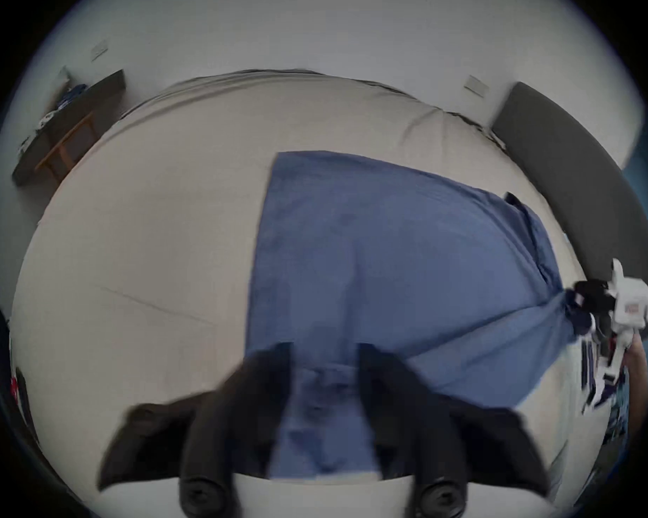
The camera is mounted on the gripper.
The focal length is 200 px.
The camera's distance to the surface at (228, 117) comes out to 0.343 m.
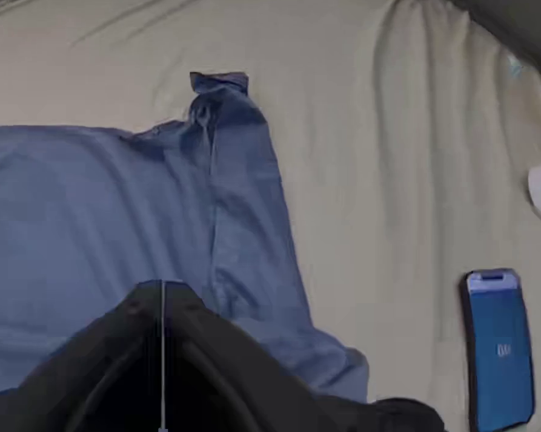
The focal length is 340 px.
The camera's distance to the surface at (449, 213) comes out to 0.357 m.
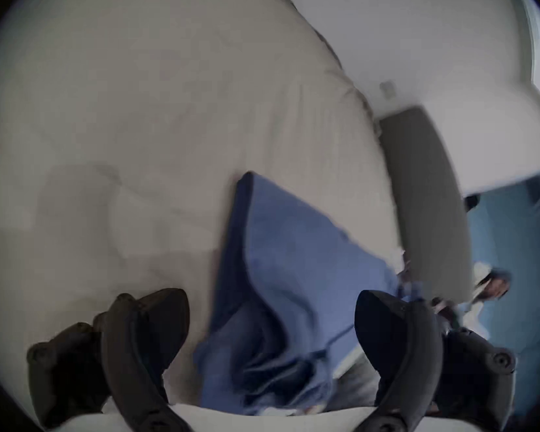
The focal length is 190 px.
The camera's distance to the surface at (383, 123) comes out to 1.277 m.
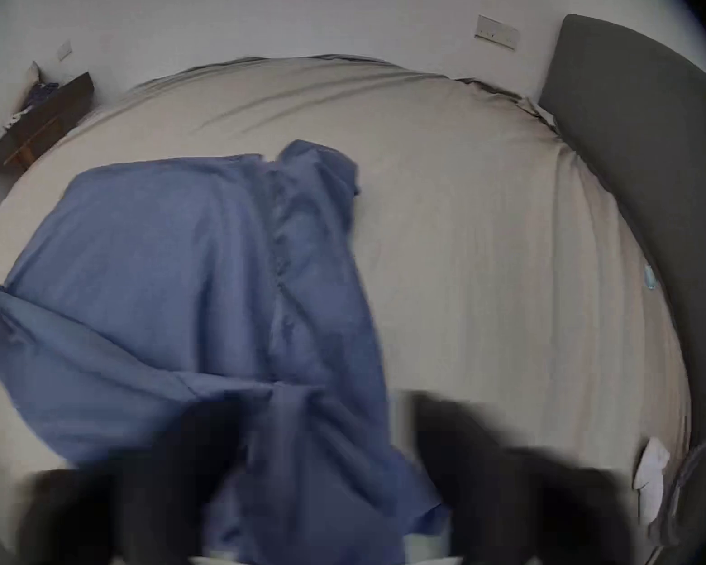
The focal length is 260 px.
The camera's distance to the surface at (285, 115) comes out to 0.380 m.
